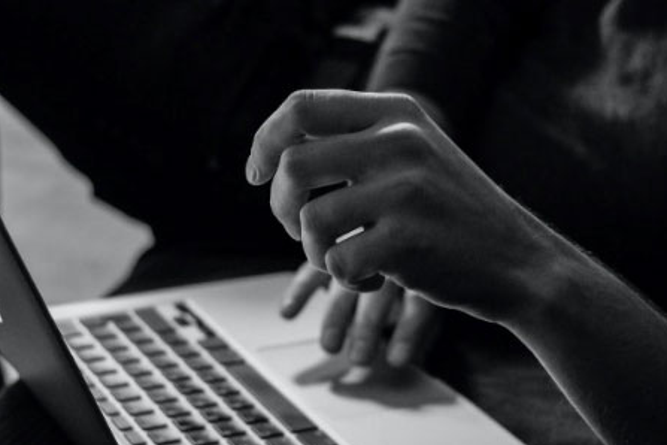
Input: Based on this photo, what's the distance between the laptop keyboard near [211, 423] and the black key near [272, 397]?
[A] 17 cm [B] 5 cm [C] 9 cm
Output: B
